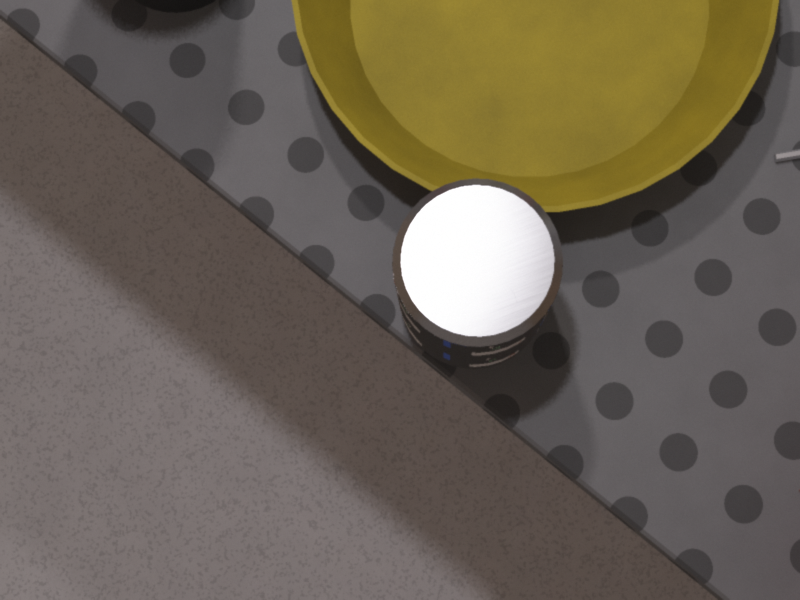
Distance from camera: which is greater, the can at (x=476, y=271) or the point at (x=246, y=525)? the point at (x=246, y=525)
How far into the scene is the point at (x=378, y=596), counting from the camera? 59.8 inches
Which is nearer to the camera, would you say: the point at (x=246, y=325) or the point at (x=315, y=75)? the point at (x=315, y=75)
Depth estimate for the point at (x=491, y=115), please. 28.8 inches
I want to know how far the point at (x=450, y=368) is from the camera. 28.3 inches
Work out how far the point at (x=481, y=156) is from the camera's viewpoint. 28.7 inches
